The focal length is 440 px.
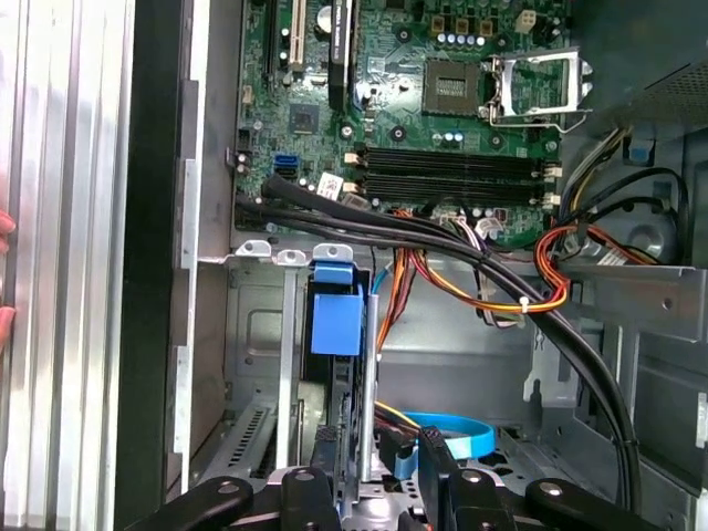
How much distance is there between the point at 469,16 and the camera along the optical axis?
0.331 metres

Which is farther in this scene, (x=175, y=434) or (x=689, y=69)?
(x=689, y=69)

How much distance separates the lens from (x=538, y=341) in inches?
11.66

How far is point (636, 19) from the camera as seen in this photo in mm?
264

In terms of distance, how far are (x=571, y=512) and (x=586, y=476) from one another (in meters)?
0.228

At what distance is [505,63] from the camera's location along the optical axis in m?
0.327

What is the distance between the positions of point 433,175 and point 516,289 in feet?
0.372

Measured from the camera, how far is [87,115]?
34.1 cm

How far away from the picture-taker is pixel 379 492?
238 millimetres

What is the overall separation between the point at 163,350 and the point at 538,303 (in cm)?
19.8

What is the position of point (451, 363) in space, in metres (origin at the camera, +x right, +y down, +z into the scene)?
(0.079, 0.075, 0.355)

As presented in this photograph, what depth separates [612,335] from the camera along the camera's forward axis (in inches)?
10.46

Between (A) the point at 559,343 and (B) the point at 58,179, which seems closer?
(A) the point at 559,343

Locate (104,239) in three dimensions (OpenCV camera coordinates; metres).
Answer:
(-0.197, -0.024, 0.343)

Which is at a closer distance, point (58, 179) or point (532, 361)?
point (532, 361)

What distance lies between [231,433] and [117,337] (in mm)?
136

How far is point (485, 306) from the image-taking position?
256 millimetres
